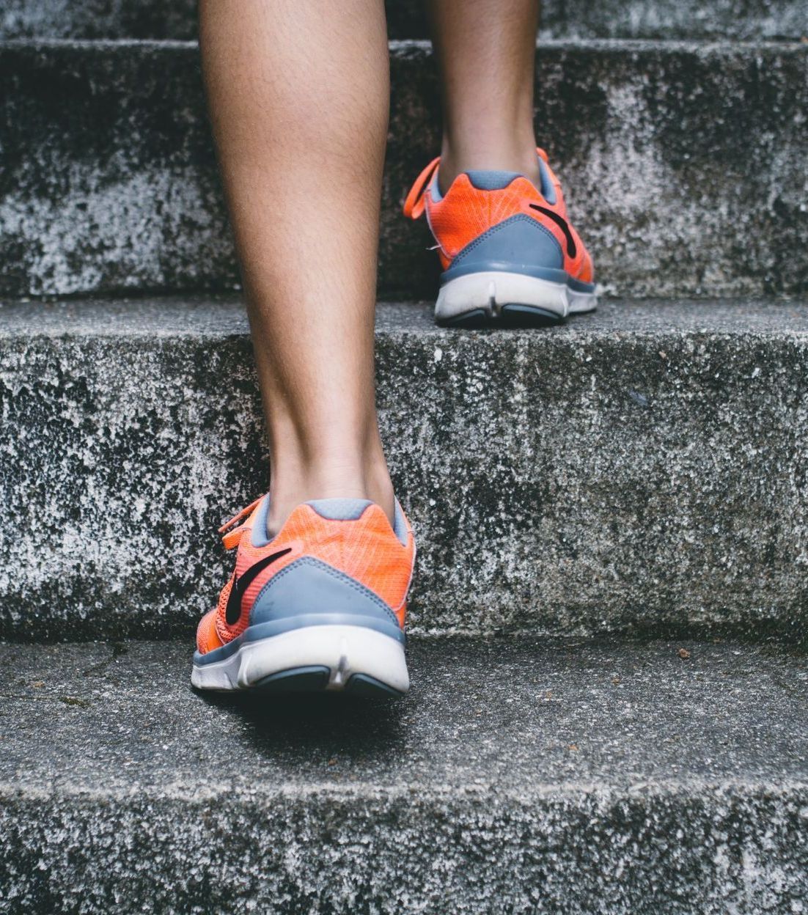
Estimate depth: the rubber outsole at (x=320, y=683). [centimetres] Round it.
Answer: 51
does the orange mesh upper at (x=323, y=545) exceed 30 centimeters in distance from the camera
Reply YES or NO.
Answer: YES
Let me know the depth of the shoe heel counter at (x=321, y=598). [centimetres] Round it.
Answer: 52
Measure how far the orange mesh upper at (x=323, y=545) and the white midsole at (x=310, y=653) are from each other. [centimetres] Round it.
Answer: 5
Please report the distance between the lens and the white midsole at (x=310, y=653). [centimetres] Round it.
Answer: 51
